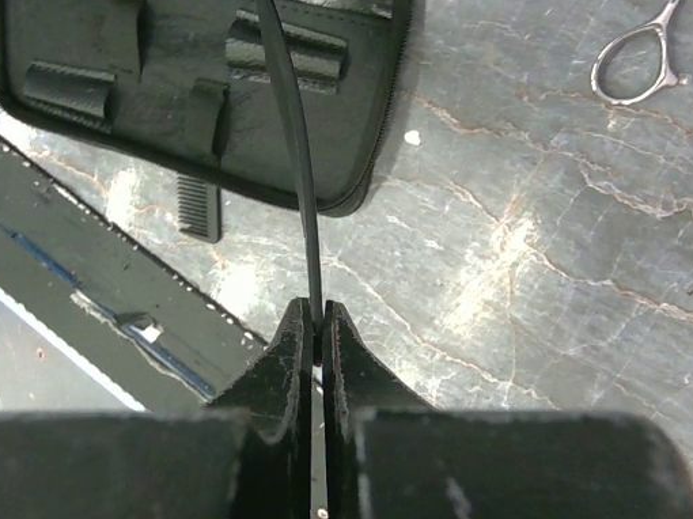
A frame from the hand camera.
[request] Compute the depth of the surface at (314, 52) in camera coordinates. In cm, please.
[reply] About 23.2 cm from the camera.
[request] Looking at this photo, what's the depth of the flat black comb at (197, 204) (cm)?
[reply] 29.6 cm, roughly.
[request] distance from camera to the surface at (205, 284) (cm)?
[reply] That's 31.7 cm.
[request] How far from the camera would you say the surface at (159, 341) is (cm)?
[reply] The surface at (159, 341) sits about 34.9 cm away.
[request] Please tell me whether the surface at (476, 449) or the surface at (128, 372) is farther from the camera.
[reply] The surface at (128, 372) is further away.
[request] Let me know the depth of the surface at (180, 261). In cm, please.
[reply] Somewhere near 31.9 cm.
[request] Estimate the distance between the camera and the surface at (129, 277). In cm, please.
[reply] Around 33.8 cm.
